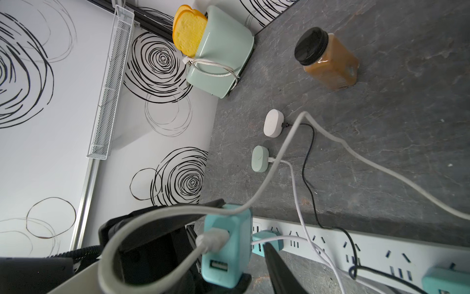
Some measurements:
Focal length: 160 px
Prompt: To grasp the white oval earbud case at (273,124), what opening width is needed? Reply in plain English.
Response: Maybe 0.05 meters.

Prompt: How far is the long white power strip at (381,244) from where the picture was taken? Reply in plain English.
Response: About 0.18 meters.

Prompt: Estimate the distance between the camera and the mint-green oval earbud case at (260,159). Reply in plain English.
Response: I'd estimate 0.40 meters.

